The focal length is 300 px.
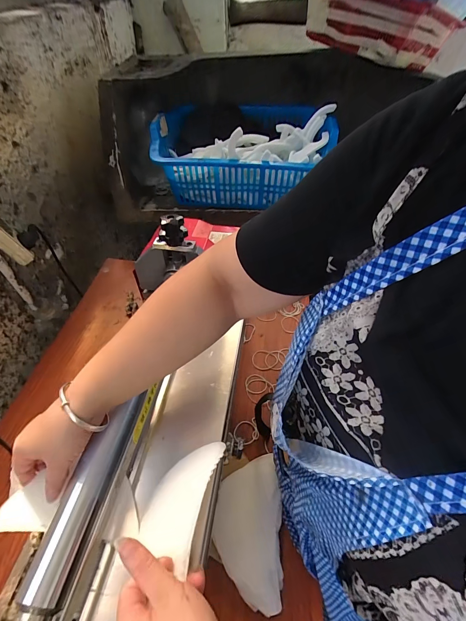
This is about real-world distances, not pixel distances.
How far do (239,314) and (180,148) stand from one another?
2.837 ft

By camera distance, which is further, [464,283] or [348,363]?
[348,363]

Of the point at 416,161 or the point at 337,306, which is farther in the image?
the point at 337,306

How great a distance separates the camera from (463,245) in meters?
0.171

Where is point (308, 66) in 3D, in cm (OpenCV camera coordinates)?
(25.2, -81.1, 98.8)

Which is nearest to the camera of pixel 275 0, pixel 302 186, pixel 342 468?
pixel 342 468

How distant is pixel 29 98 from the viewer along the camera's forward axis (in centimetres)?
73.8

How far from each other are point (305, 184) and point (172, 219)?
25.6cm

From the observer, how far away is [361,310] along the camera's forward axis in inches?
8.19

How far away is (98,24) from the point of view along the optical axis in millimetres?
1158

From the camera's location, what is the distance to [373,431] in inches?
8.27

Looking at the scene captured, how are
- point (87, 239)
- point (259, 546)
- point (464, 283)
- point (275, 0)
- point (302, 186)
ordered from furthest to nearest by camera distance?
point (275, 0) → point (87, 239) → point (259, 546) → point (302, 186) → point (464, 283)

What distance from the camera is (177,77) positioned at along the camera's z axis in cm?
95.6

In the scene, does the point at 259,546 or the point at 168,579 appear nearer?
the point at 168,579

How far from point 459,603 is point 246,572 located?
357mm

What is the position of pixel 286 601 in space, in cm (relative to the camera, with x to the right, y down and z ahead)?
(7.7, 42.2, 43.0)

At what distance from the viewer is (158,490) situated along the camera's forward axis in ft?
1.085

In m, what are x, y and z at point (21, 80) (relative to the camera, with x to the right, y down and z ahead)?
(-0.501, -0.546, 0.704)

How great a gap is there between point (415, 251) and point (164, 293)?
240mm

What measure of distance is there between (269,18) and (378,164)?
239.6 cm

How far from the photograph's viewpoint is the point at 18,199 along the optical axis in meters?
0.714

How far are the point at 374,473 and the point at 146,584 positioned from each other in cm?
18.7

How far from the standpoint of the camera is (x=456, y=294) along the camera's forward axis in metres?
0.168
